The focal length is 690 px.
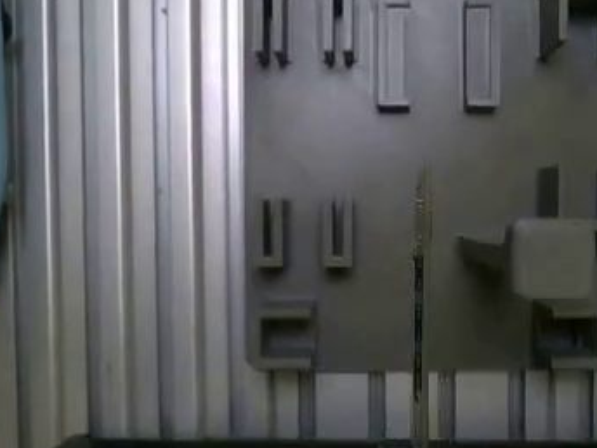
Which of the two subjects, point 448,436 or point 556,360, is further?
point 448,436

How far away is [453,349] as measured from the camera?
14.57 inches

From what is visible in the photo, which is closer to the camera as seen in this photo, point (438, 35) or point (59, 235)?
point (438, 35)

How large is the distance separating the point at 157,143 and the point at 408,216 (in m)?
0.145

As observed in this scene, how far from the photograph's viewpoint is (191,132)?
0.387 m

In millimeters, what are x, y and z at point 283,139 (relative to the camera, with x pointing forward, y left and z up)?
(376, 7, 46)

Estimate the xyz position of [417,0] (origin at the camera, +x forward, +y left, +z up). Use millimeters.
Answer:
(369, -65, 121)

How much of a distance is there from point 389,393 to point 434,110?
0.159m

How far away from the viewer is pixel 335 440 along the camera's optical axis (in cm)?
36.9

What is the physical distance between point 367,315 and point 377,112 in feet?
0.364

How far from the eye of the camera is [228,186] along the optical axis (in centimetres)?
38.6

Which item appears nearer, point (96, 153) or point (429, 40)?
point (429, 40)

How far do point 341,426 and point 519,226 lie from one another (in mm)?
194

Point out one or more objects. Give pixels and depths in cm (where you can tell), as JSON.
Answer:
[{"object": "ram", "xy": [419, 304]}, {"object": "holder plate", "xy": [438, 52], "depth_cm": 36.8}]

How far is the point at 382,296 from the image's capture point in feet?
1.224

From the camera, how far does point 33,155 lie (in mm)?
394

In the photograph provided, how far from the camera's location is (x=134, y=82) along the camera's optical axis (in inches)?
15.34

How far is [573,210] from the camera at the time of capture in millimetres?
362
